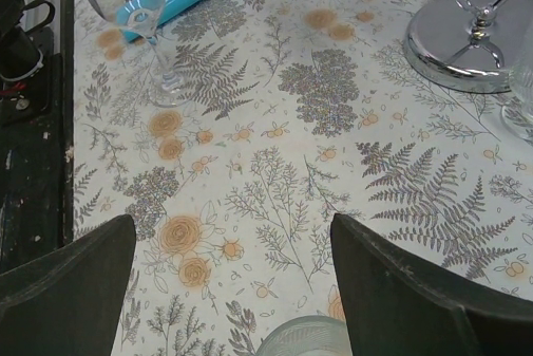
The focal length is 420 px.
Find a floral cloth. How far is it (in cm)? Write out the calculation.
Position in the image: (311, 124)
Endpoints: (74, 188), (509, 134)
Span in pixels = sqrt((509 - 74)^2 + (188 - 134)^2) = 438 px
Real span ≈ 43.6 cm
Depth = focal length * real span / span in pixels = 420 * 43.6 / 438 = 41.8 cm
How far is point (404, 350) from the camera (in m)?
0.087
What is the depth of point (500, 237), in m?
0.325
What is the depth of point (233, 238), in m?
0.376
